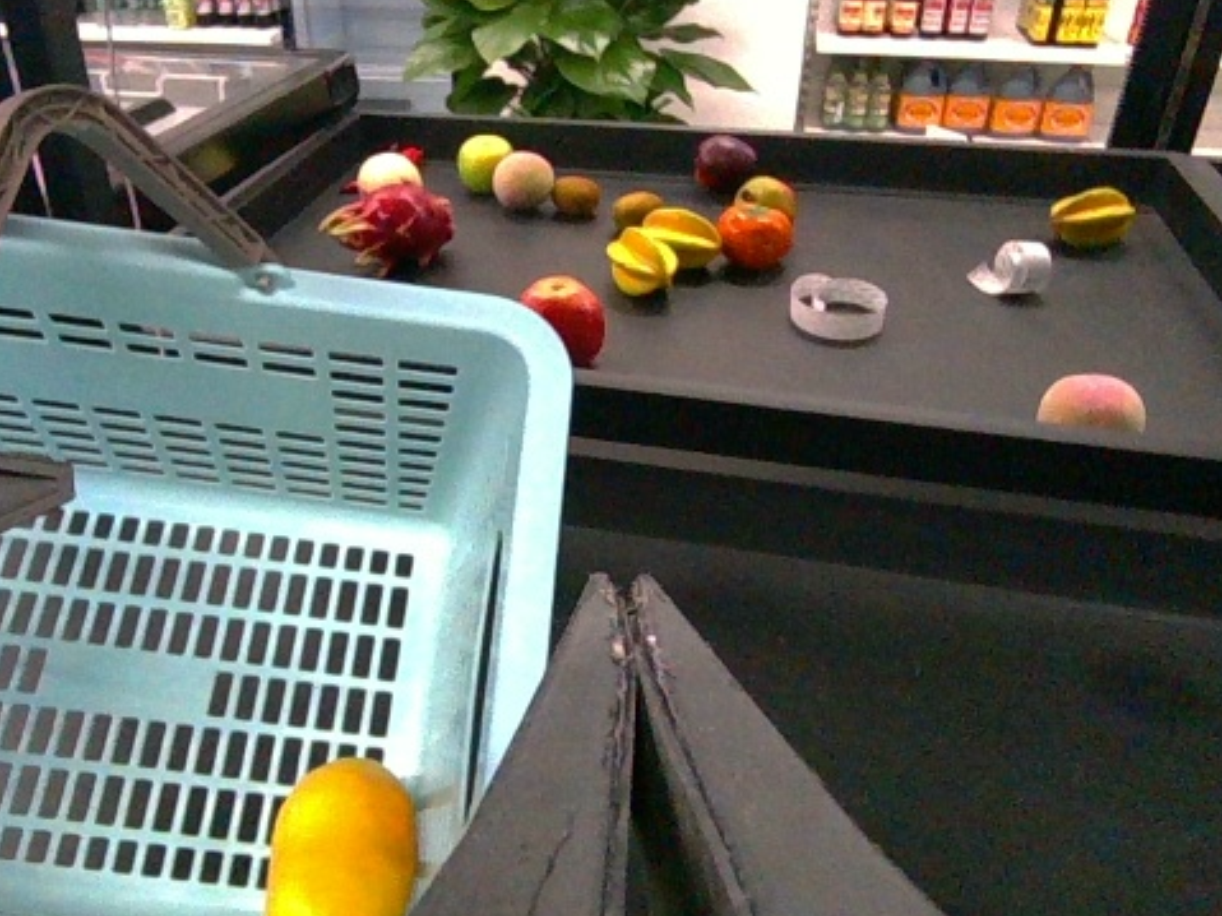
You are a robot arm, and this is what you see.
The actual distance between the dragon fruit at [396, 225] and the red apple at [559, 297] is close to 25.9 cm.
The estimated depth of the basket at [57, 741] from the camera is 48.5 cm.
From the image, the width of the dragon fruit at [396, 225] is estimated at 10.8 cm.
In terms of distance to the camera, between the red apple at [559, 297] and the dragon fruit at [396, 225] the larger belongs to the dragon fruit.
